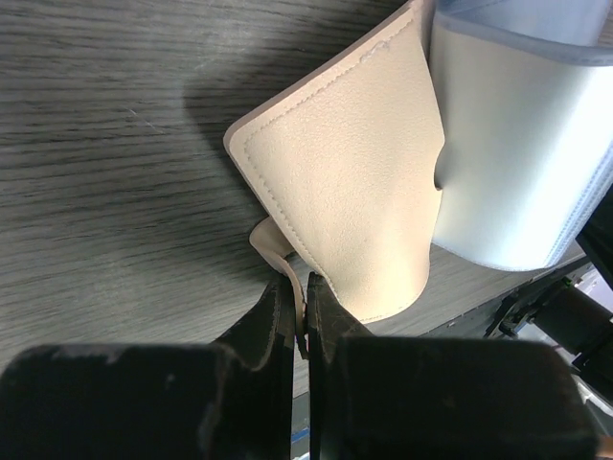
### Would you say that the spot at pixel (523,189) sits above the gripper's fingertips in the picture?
Yes.

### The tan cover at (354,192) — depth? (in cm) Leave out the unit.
11.4

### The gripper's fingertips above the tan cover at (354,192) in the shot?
No.

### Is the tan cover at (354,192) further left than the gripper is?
No.

